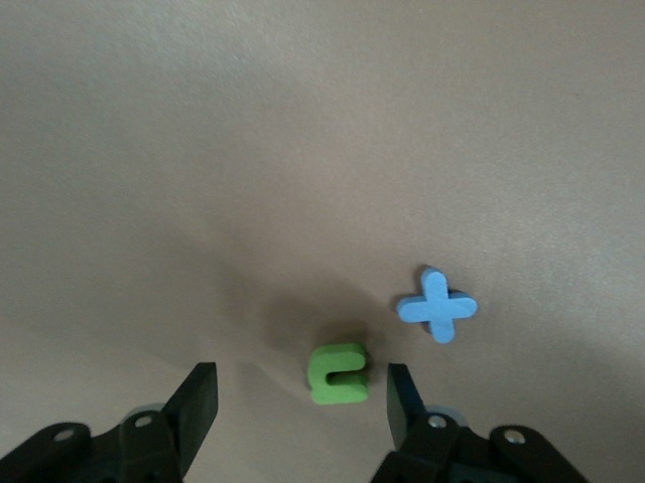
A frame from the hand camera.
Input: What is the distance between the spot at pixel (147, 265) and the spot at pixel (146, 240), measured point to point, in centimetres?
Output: 1.0 centimetres.
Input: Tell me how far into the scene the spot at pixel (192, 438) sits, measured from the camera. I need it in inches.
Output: 5.1 inches.
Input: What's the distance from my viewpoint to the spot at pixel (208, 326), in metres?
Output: 0.165 metres.
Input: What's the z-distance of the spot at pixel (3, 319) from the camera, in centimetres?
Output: 16.8 centimetres.
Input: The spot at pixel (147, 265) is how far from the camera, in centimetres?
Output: 16.1 centimetres.
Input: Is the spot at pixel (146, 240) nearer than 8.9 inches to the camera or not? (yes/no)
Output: Yes.
